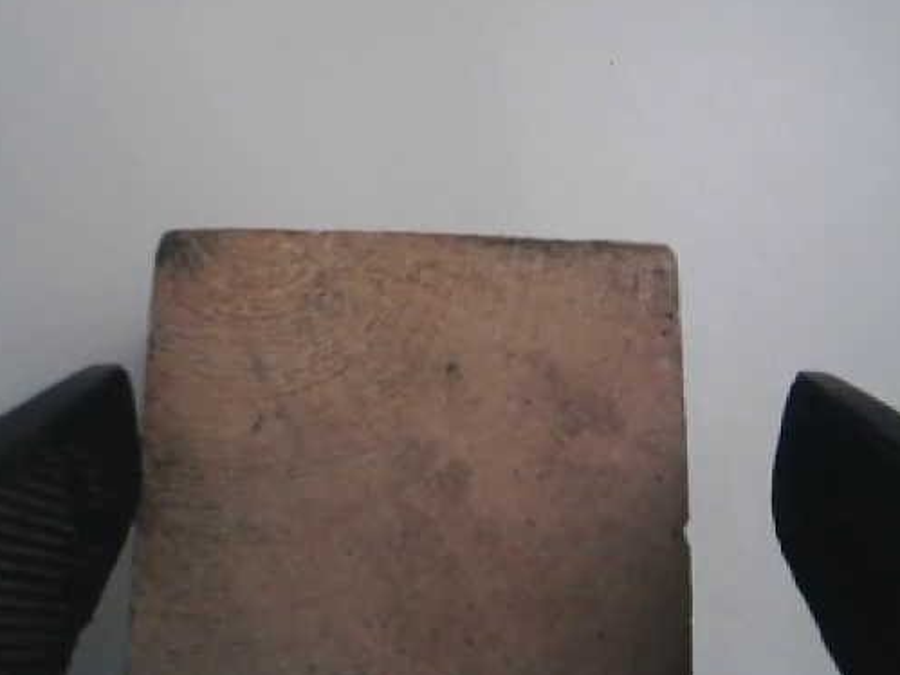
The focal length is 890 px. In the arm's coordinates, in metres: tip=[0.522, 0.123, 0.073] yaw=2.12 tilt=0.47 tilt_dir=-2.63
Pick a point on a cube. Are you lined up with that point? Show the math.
Cube: at (412, 466)
Going straight down, the gripper lands at: (457, 473)
Gap right in the picture ≈ -0.007 m
Gap up in the picture ≈ 0.001 m
Picture right, in the arm's axes = (cos(yaw), sin(yaw)) = (cos(2.12), sin(2.12)) = (-0.522, 0.853)
Picture up, in the arm's axes = (-sin(yaw), cos(yaw)) = (-0.853, -0.522)
Move = gap right × picture right + gap up × picture up = -0.007 × (-0.522, 0.853) + 0.001 × (-0.853, -0.522) = (0.003, -0.006) m
Target = tip + move = (0.522, 0.123) + (0.003, -0.006) = (0.525, 0.117) m
Distance to move = √(0.003² + (-0.006)²) = 0.007 m
Lined up (within 0.02 m)? 0.007 < 0.02, so yes
